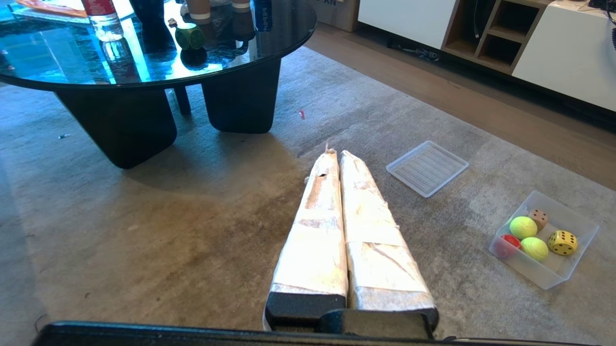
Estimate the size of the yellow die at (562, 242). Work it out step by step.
Actual span ≈ 6.8 cm
Endpoints: (559, 254), (566, 231)
Span in pixels = √((566 - 559)² + (254 - 231)²) = 24 px
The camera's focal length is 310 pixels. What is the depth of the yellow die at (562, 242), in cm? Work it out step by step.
Distance from the camera = focal length × actual span / span in pixels = 310 × 6.8 / 24 = 87.8 cm
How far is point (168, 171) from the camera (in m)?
1.077
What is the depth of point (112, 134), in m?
0.953
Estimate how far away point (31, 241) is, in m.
0.859
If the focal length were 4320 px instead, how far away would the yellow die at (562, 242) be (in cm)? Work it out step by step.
Distance from the camera = focal length × actual span / span in pixels = 4320 × 6.8 / 24 = 1224.0 cm
